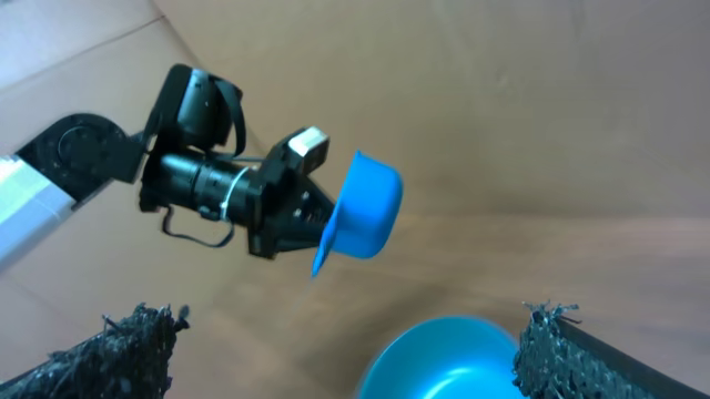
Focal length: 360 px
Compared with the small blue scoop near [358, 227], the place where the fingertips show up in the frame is lower.
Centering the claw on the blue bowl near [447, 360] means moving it 9.9 cm to the right and 24.0 cm down.
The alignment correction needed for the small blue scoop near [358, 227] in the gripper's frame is 0.4 cm to the right and 6.8 cm down.
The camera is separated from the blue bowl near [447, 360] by 37.5 cm.
